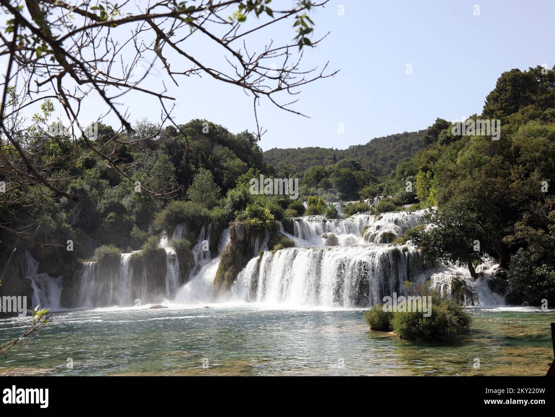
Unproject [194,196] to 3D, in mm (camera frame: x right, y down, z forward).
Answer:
(-6444, -941, 36921)

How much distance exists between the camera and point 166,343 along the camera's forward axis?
41.3ft

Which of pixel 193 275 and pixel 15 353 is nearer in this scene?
pixel 15 353

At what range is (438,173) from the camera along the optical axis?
33618 mm

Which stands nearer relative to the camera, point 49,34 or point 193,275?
point 49,34

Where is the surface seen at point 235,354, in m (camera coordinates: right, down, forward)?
(-0.93, 3.21, 10.51)

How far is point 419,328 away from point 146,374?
6.59 meters

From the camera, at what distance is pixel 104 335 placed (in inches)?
587

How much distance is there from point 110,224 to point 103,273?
5.61m

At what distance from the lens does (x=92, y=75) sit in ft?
8.62

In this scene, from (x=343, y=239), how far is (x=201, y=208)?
34.7 ft

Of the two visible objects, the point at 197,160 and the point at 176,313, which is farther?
the point at 197,160

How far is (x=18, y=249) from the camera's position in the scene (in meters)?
25.8

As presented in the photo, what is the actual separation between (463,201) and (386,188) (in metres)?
28.4

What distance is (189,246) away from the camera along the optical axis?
101ft

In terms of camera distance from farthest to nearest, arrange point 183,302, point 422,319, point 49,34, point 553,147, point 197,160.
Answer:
point 197,160, point 183,302, point 553,147, point 422,319, point 49,34

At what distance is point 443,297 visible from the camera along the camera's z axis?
1418cm

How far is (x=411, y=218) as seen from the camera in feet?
89.5

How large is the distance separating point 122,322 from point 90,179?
59.7 feet

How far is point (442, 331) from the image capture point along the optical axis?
463 inches

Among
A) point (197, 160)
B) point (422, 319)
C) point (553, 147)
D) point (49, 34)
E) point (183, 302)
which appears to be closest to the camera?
point (49, 34)

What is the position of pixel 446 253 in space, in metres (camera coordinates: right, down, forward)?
(7.24, 1.94, 20.60)

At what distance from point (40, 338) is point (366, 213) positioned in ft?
80.1
